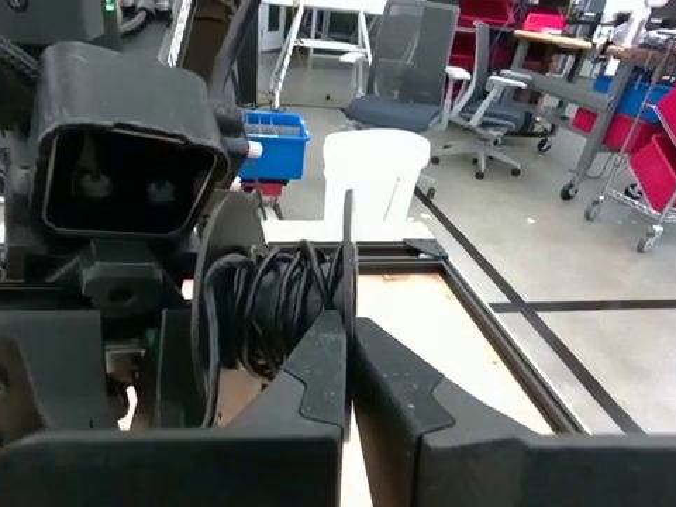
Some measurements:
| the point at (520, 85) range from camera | 3.27 m |
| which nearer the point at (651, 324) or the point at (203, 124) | the point at (203, 124) |
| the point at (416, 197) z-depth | 2.97 m |
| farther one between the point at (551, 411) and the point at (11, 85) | the point at (551, 411) |
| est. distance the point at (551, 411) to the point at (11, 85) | 0.55 m |
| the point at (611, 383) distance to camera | 1.72 m |
